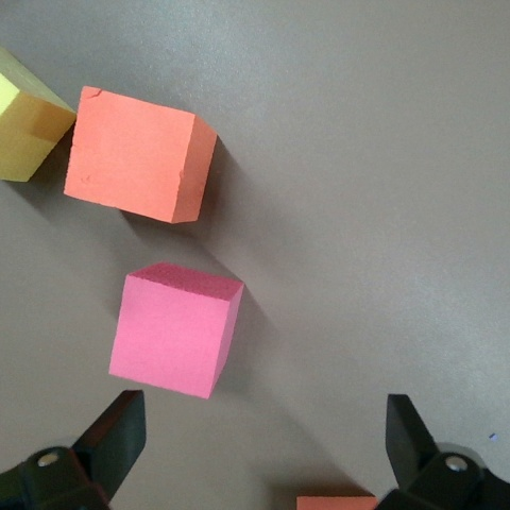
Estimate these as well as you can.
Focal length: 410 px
Tell me if the pink block @ 179,310 is further right than the fingers. Return a boolean.
=> false
Compute the displacement from the fingertips to the yellow block @ 9,121 in the end-effector frame. Reply in plain English.
=> I'd say 0.146 m left, 0.133 m up and 0.073 m forward.
Up or down, in the image from the gripper's camera, to point the fingers at the pink block @ 179,310? Reply in plain English.
=> Go up.
distance gripper fingertips→the orange block @ 141,154? Reply in plain English.
=> Something like 0.147 m.
